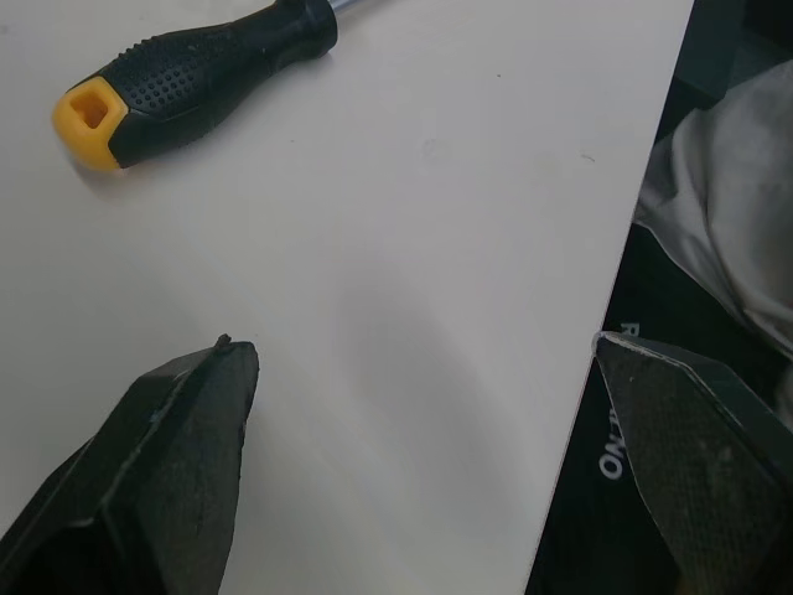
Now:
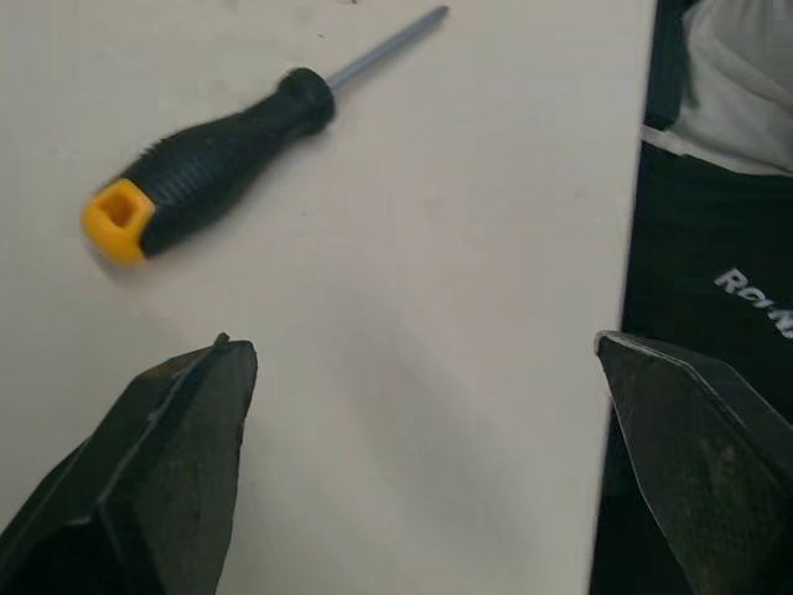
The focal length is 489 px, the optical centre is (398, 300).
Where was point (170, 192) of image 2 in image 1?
[145, 96]
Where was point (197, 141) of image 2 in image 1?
[181, 47]
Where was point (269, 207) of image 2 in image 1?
[256, 128]
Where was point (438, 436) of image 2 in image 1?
[404, 382]
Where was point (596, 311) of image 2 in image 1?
[593, 275]
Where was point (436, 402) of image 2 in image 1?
[407, 347]
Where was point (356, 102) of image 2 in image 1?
[359, 32]
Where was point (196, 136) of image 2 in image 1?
[180, 42]
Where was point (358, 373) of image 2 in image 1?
[328, 309]
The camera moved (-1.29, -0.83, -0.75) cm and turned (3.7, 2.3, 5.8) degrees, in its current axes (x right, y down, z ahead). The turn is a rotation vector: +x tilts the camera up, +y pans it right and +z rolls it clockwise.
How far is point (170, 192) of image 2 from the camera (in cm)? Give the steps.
Match in image 1: (145, 96)
Lens distortion: small
Without the rotation = (145, 96) rotated by (-3.7, -2.3, -5.8) degrees = (108, 155)
Disparity in x = 108 - 170 = -62 px
Pixels from centre = 108 - 398 = -290 px
Depth = (focal length · move right - pixels from centre · move ahead) / disparity = (489 · (-1.29) - (-290) · (-0.75)) / (-62) = (-630.81 - 217.5) / (-62) = -848.31 / (-62) = 13.7 cm
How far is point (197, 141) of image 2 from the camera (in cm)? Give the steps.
Match in image 1: (181, 47)
Lens distortion: small
Without the rotation = (181, 47) rotated by (-3.7, -2.3, -5.8) degrees = (141, 105)
Disparity in x = 141 - 197 = -56 px
Pixels from centre = 141 - 398 = -257 px
Depth = (focal length · move right - pixels from centre · move ahead) / disparity = (489 · (-1.29) - (-257) · (-0.75)) / (-56) = (-630.81 - 192.75) / (-56) = -823.56 / (-56) = 14.7 cm
